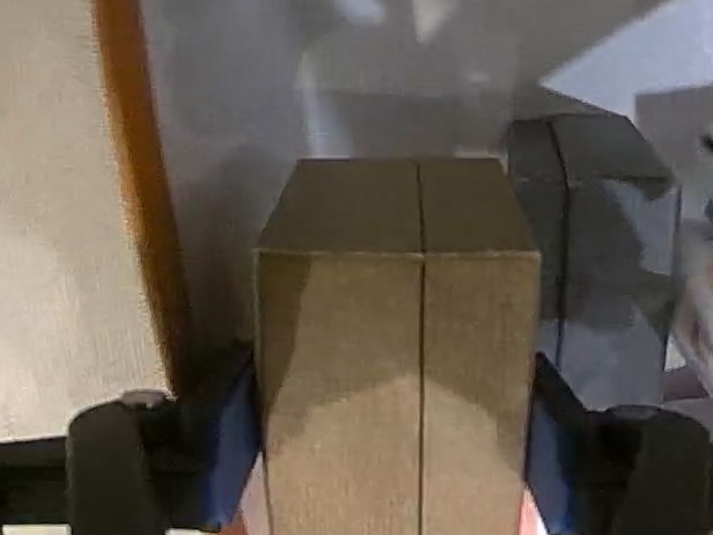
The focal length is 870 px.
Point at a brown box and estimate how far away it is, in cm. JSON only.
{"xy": [396, 271], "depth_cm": 11.5}
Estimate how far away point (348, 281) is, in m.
0.116
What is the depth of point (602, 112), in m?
0.218
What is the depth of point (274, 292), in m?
0.117
